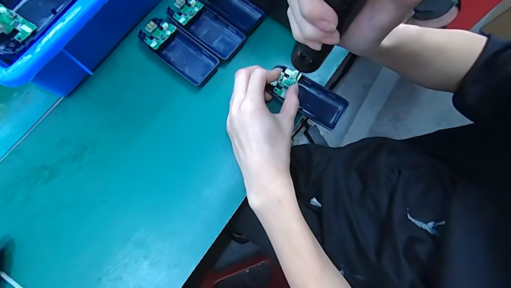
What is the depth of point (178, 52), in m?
0.293
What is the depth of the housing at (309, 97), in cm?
30.7
